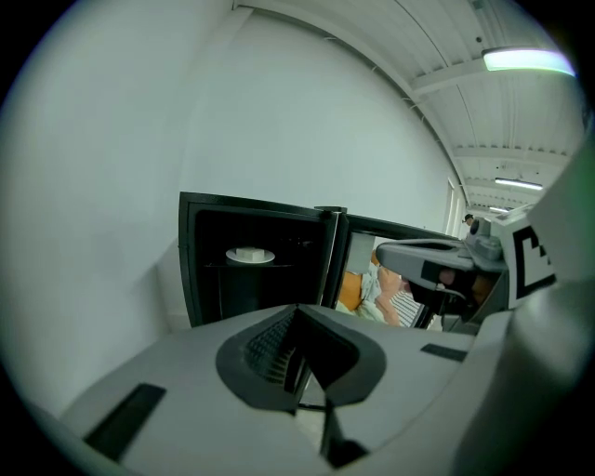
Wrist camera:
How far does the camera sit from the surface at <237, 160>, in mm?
611 millimetres
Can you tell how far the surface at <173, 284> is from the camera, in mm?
574 millimetres
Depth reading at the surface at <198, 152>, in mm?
524 millimetres
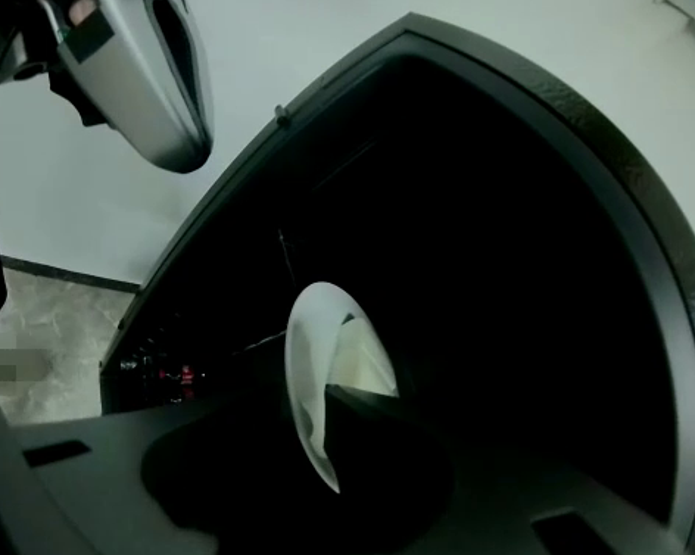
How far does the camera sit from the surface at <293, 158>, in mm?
127 millimetres
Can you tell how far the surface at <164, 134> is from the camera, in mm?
64 millimetres
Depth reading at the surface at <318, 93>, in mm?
109 millimetres
